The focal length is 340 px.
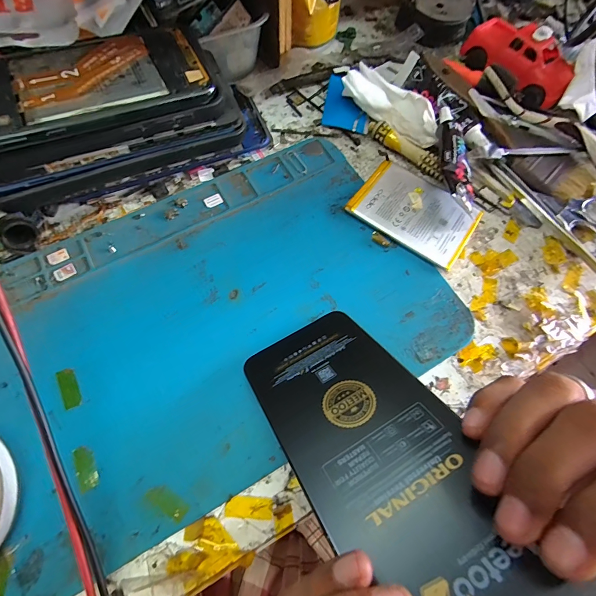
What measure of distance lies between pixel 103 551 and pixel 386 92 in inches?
14.50

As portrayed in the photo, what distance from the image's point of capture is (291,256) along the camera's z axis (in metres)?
0.238

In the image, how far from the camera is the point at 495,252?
0.247 meters

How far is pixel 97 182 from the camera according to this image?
241mm

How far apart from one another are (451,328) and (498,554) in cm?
13.5

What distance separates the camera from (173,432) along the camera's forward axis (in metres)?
0.195

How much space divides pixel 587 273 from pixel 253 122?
0.279 meters

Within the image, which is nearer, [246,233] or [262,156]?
[246,233]

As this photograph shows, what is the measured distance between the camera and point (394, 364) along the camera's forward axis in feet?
0.576

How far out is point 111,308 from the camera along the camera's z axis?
22.2 centimetres

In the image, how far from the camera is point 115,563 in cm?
16.9

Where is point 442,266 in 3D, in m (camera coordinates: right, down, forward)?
(0.101, -0.022, 0.235)

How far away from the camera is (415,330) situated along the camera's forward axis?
0.728 ft

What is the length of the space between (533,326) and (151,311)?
0.828ft

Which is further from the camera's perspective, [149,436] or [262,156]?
[262,156]

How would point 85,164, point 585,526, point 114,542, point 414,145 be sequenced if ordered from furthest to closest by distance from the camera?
point 414,145
point 85,164
point 114,542
point 585,526

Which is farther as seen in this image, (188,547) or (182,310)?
(182,310)

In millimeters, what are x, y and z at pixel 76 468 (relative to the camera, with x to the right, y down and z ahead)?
(-120, 92, 184)

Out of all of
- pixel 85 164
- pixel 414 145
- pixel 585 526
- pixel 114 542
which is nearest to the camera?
pixel 585 526

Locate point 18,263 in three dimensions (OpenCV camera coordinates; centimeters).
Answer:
(-18.9, -2.3, 22.8)

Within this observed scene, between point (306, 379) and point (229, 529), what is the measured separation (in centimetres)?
8.8

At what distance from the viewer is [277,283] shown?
0.755ft

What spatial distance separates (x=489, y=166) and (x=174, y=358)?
0.914 feet
